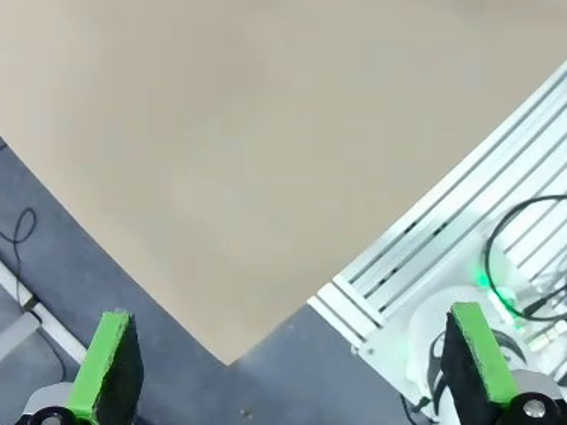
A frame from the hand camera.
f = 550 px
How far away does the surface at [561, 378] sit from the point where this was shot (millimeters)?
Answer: Around 710 millimeters.
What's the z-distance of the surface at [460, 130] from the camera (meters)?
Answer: Around 0.540 meters.
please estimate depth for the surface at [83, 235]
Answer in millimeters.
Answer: Around 1587 millimeters.
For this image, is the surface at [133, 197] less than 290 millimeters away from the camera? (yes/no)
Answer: No.
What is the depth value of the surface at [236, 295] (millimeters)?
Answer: Around 606 millimeters.
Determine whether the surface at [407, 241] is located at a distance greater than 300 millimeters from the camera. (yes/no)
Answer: Yes.
